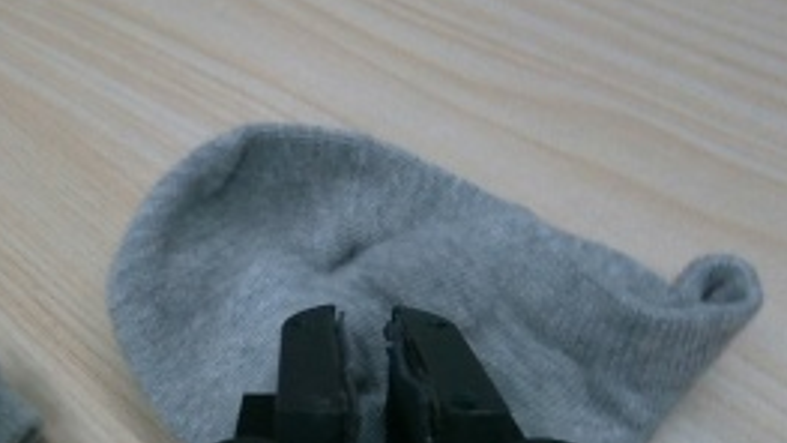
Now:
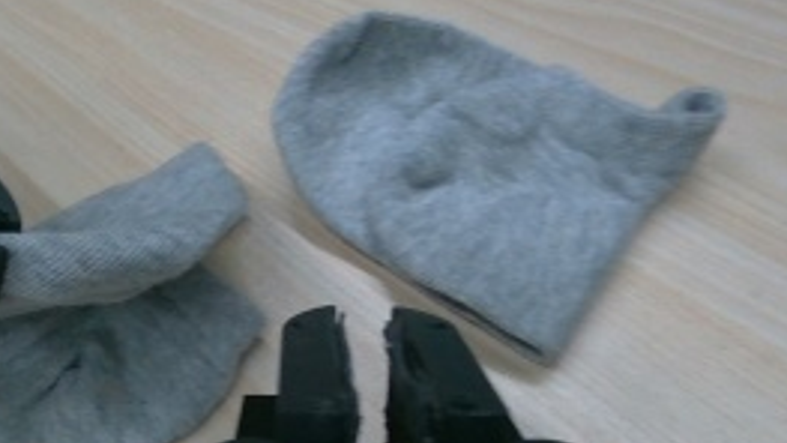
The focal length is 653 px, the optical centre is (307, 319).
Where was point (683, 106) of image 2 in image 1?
[701, 288]
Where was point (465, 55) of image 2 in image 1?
[389, 177]
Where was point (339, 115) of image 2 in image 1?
[212, 273]
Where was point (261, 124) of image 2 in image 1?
[110, 265]
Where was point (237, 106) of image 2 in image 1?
[78, 234]
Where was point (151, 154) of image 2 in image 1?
out of view
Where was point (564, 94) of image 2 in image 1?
[530, 258]
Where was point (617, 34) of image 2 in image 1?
[589, 131]
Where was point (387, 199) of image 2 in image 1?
hidden
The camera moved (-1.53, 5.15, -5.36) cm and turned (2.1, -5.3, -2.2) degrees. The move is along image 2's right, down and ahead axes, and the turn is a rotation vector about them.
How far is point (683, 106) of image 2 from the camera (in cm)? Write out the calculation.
In image 1: (701, 288)
Lens distortion: small
Without the rotation = (701, 288) rotated by (-2.1, 5.3, 2.2) degrees = (789, 328)
Disparity in y = 328 - 106 = 222 px
Pixels from centre = 328 - 319 = 9 px
Depth = (focal length * move down - pixels from centre * move ahead) / disparity = (653 * 5.15 - 9 * (-5.36)) / 222 = (3362.95 - (-48.24)) / 222 = 3411.19 / 222 = 15.4 cm
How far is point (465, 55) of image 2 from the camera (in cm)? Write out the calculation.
In image 1: (389, 177)
Lens distortion: small
Without the rotation = (389, 177) rotated by (-2.1, 5.3, 2.2) degrees = (455, 204)
Disparity in y = 204 - 55 = 149 px
Pixels from centre = 204 - 319 = -115 px
Depth = (focal length * move down - pixels from centre * move ahead) / disparity = (653 * 5.15 - (-115) * (-5.36)) / 149 = (3362.95 - 616.4) / 149 = 2746.55 / 149 = 18.4 cm
